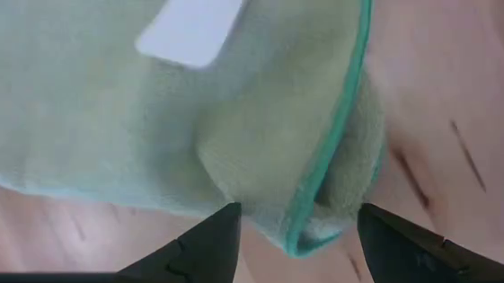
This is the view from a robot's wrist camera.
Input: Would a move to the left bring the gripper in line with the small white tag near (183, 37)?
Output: yes
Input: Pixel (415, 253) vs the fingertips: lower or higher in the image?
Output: lower
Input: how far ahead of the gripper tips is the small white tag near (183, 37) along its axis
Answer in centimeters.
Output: 4.8 centimeters
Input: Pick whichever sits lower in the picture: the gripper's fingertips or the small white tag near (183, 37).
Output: the gripper's fingertips
